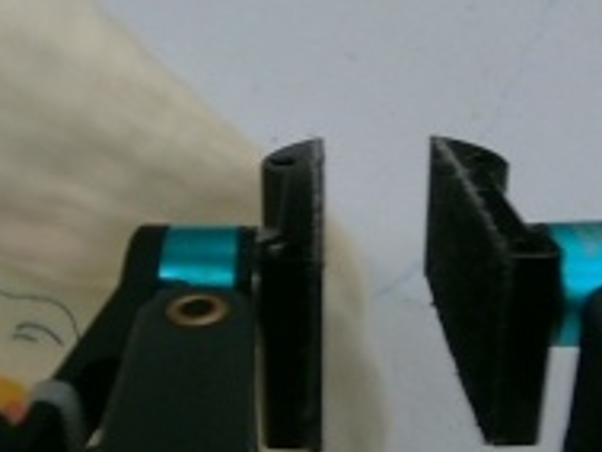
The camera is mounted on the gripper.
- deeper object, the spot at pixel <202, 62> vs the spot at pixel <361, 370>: spot at pixel <202, 62>
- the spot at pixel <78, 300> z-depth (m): 0.156
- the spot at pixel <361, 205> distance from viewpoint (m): 0.173
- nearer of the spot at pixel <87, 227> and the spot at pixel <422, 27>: spot at pixel <87, 227>
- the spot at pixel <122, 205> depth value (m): 0.162
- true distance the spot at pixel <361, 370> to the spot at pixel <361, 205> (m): 0.042
